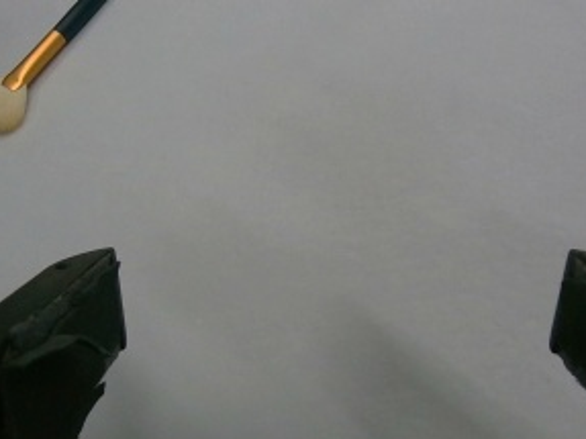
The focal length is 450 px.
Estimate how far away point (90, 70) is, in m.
0.204
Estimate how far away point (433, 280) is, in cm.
15.5
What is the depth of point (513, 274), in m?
0.154
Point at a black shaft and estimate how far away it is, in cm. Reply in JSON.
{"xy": [66, 25], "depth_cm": 20.9}
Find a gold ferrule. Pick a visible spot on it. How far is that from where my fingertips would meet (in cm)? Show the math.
Where the fingertips would meet: pixel (328, 270), depth ≈ 11.2 cm
Gold ferrule: pixel (19, 78), depth ≈ 19.6 cm
Forward = object depth - fingertip depth = 19.6 - 11.2 = 8.4 cm
Right of the fingertips ≈ -13.1 cm
Down from the fingertips ≈ -8.1 cm
Straight-line distance = √(forward² + right² + down²) = √(8.4² + (-13.1)² + (-8.1)²) = 17.5 cm
